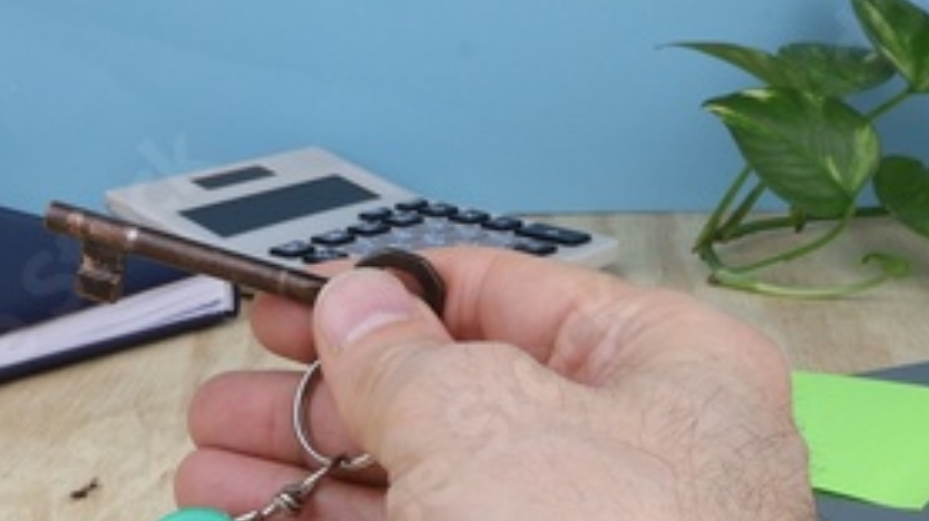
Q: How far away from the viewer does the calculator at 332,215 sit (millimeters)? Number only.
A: 855
